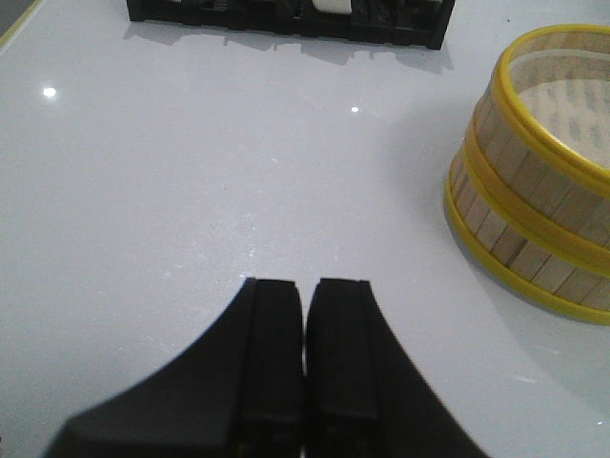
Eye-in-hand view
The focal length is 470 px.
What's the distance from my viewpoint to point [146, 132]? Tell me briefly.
The distance from the camera to point [146, 132] is 47 cm.

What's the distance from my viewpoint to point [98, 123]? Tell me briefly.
The distance from the camera to point [98, 123] is 47 cm.

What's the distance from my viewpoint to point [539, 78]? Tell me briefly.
The distance from the camera to point [539, 78] is 39 cm.

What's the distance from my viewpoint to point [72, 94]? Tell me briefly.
The distance from the camera to point [72, 94] is 50 cm.

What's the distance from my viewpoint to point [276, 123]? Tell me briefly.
The distance from the camera to point [276, 123] is 49 cm.

